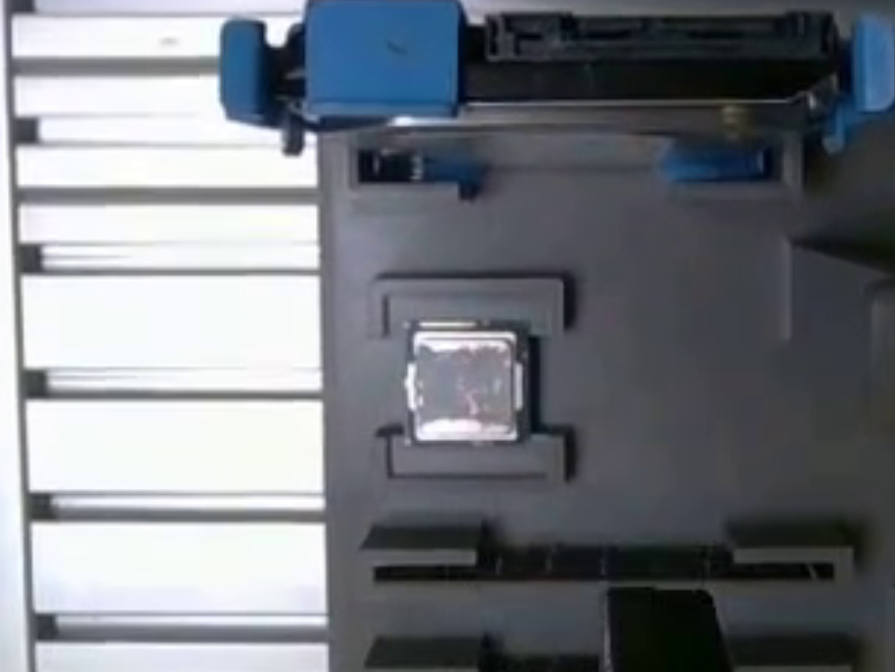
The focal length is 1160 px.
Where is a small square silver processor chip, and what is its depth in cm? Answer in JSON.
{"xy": [468, 388], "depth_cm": 34.2}
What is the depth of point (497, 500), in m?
0.35
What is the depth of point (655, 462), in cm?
35.5
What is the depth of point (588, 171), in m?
0.35
